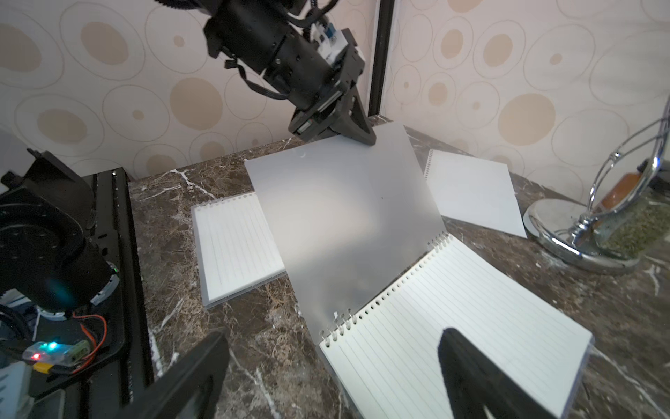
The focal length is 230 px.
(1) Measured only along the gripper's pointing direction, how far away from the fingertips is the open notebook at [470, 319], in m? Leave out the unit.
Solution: 0.131
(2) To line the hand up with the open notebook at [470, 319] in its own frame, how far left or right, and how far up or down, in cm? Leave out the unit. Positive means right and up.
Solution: [+16.1, -14.4]
